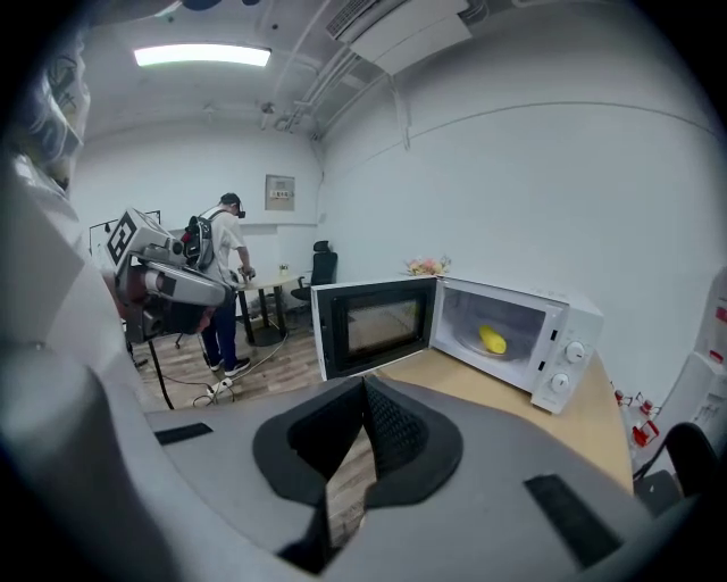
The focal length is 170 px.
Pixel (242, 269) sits 123.9 centimeters from the camera.
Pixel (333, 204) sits 236.0 centimeters from the camera.
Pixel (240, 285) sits 126.8 centimeters from the camera.
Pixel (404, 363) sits 47.3 centimeters from the camera.
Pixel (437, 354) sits 50.4 centimeters from the camera.
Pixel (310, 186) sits 253.6 centimeters from the camera.
